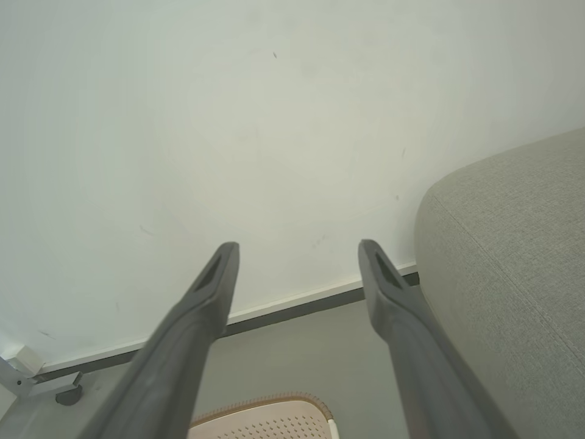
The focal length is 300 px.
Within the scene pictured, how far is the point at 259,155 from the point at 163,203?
23.0 cm

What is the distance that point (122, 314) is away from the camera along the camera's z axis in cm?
77.3

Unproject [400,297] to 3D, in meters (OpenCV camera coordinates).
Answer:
(0.031, 0.023, 0.083)

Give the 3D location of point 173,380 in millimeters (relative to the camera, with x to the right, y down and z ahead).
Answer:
(-26, 36, 65)

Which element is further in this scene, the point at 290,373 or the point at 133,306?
the point at 133,306

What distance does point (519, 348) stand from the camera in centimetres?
24.3

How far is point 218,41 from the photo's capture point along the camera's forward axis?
1.675 feet

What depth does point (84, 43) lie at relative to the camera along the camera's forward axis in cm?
52.0

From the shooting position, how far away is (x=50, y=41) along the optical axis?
0.52m

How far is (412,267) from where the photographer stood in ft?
2.21

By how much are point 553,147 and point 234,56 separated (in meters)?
0.51

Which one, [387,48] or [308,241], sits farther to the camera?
[308,241]

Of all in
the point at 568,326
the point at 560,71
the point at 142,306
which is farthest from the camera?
the point at 142,306

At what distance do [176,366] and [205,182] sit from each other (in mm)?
574

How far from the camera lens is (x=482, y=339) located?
297mm

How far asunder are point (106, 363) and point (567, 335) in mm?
1033

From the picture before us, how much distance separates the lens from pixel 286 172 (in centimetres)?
59.8

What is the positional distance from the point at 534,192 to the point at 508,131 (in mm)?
284

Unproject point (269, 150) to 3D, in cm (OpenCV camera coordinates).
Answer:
(-4.2, -12.9, 58.1)

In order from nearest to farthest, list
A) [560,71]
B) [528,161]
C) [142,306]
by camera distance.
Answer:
[528,161]
[560,71]
[142,306]

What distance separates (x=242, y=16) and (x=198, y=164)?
0.851ft

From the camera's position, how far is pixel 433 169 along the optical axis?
1.908ft

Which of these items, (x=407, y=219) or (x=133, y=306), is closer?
(x=407, y=219)
